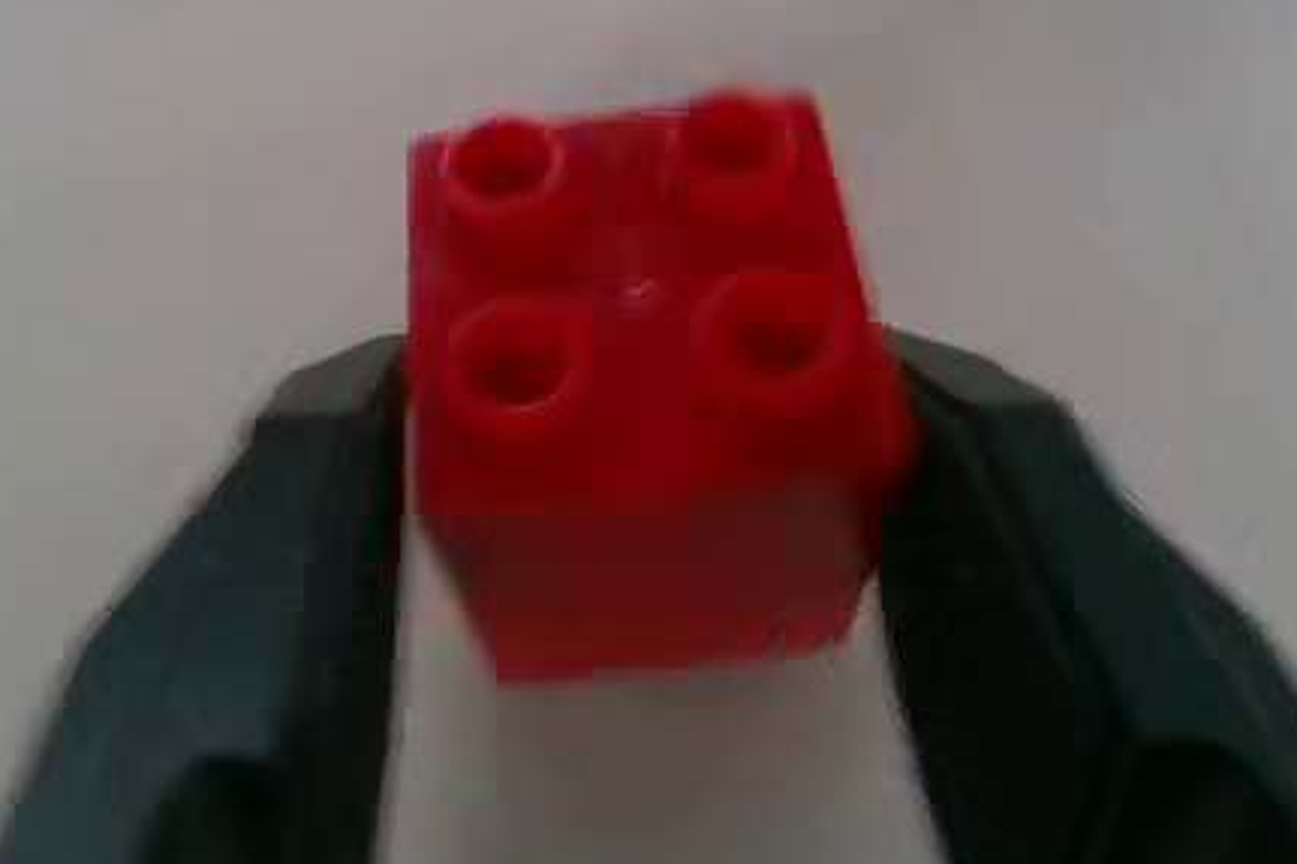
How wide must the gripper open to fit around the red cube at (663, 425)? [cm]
3.2 centimeters

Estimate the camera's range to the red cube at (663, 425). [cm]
7.8 centimeters

